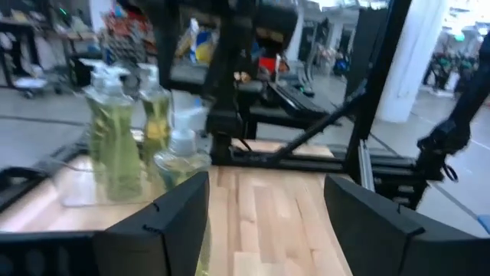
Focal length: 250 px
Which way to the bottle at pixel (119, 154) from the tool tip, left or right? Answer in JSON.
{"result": "left"}
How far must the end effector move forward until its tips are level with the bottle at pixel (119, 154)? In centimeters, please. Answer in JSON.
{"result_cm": 33.9}
